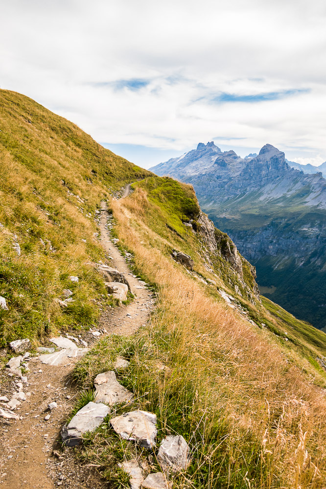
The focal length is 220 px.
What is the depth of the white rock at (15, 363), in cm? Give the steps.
Edge pixels: (6, 363), (20, 363)
Real size ≈ 28.0 cm
Size in the image = 20 - 6 = 14 px
Distance from the camera = focal length · real size / size in the image = 220 · 28.0 / 14 = 440.0 cm
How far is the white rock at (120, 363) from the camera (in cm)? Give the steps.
Edge pixels: (113, 363), (129, 363)
Real size ≈ 31.9 cm
Size in the image = 129 - 113 = 16 px
Distance from the camera = focal length · real size / size in the image = 220 · 31.9 / 16 = 438.6 cm
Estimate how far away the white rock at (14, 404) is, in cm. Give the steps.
Edge pixels: (8, 407), (17, 399)
Real size ≈ 20.5 cm
Size in the image = √((17 - 8)² + (407 - 399)²) = 12 px
Distance from the camera = focal length · real size / size in the image = 220 · 20.5 / 12 = 375.8 cm
